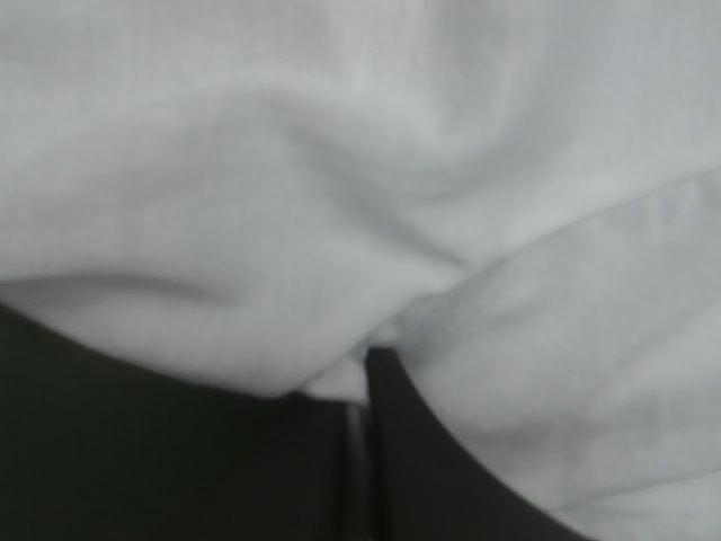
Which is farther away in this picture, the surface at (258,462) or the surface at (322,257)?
surface at (322,257)
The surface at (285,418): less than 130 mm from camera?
yep
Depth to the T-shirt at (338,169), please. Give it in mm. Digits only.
99
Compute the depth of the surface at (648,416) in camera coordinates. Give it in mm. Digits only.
127
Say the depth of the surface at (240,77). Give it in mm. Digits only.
91
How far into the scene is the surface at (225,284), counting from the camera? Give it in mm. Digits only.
98
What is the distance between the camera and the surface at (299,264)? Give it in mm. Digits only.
100
